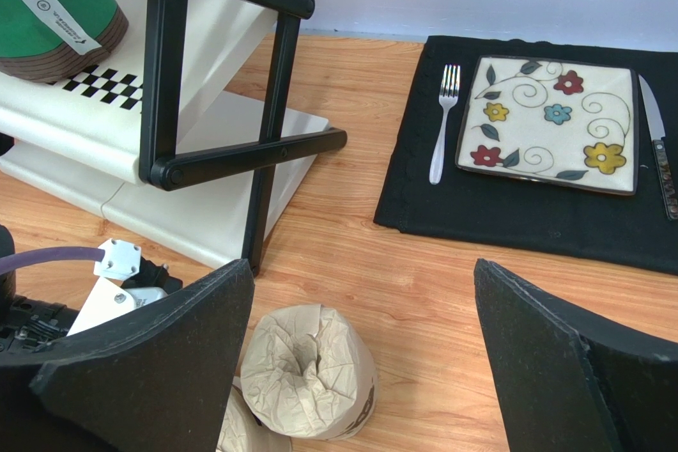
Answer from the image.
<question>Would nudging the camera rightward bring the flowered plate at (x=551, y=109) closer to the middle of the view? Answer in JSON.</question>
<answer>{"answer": "yes"}</answer>
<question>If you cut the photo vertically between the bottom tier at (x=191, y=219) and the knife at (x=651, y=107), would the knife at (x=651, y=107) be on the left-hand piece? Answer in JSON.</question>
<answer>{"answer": "no"}</answer>
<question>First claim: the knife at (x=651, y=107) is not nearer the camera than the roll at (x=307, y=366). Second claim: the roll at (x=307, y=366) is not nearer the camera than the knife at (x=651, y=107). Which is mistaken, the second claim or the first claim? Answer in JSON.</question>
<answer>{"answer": "the second claim"}</answer>
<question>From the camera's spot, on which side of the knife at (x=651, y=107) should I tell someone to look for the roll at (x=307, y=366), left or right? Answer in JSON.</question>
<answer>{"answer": "left"}</answer>
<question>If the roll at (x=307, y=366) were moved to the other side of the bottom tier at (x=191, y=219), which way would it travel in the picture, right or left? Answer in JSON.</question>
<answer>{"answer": "left"}</answer>
